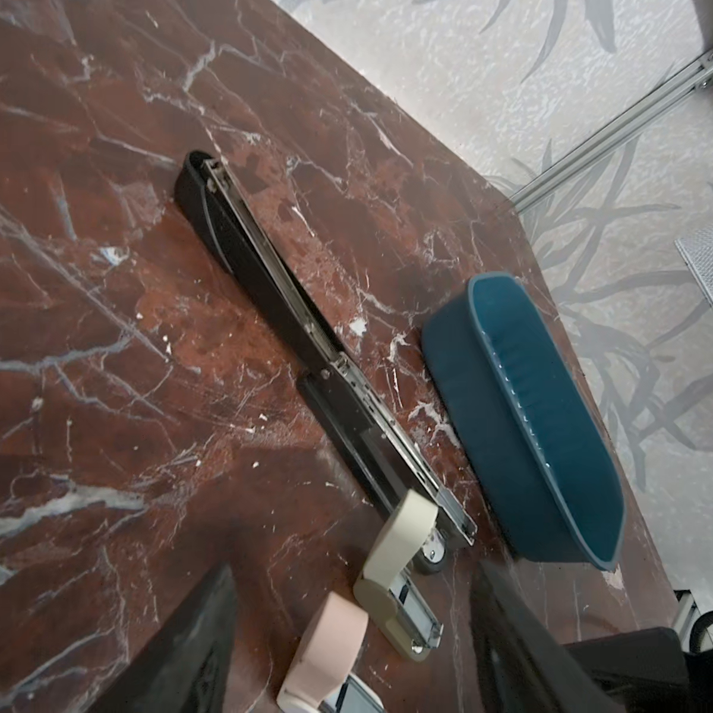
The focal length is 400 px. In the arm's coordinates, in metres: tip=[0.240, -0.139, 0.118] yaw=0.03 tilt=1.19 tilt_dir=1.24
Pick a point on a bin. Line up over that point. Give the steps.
Bin: at (480, 396)
Spot straight below the gripper: (167, 612)
Gap right in the picture ≈ 0.198 m
Gap up in the picture ≈ 0.142 m
Picture right, in the arm's axes = (cos(yaw), sin(yaw)) = (cos(0.03), sin(0.03)) = (1.000, 0.030)
Picture up, in the arm's axes = (-sin(yaw), cos(yaw)) = (-0.030, 1.000)
Move = gap right × picture right + gap up × picture up = 0.198 × (1.000, 0.030) + 0.142 × (-0.030, 1.000) = (0.194, 0.148) m
Target = tip + move = (0.240, -0.139) + (0.194, 0.148) = (0.434, 0.009) m
Distance to move = √(0.194² + 0.148²) = 0.244 m
Lined up already (within 0.02 m)? 0.244 ≥ 0.02, so no
